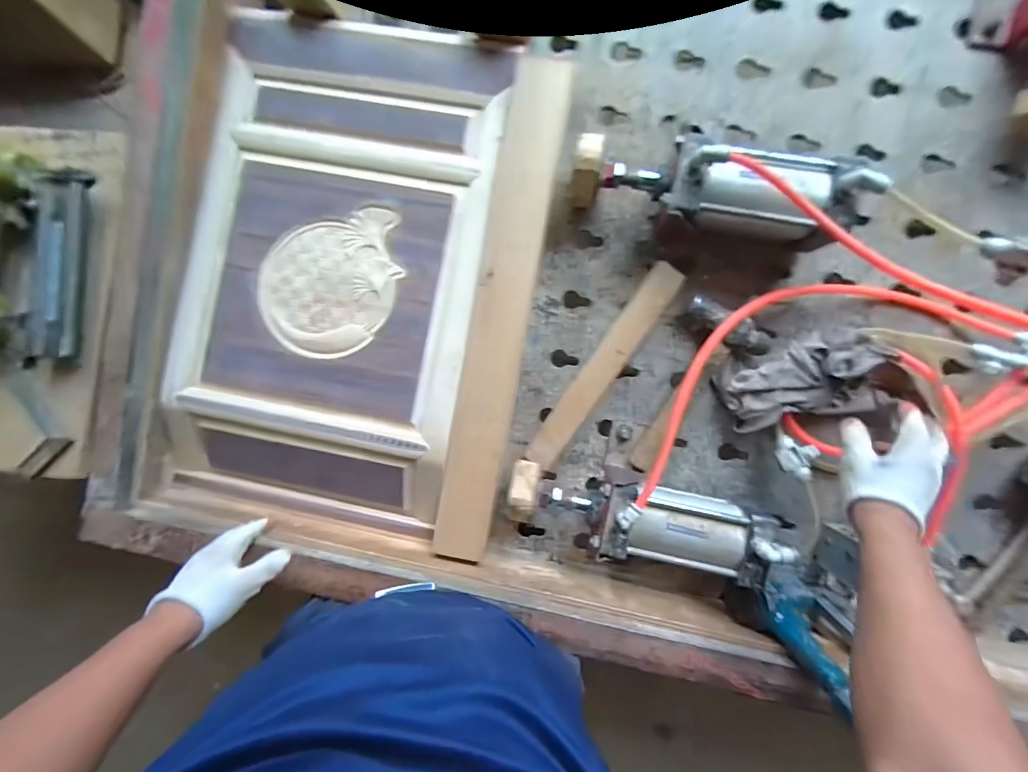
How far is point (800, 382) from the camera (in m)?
0.561
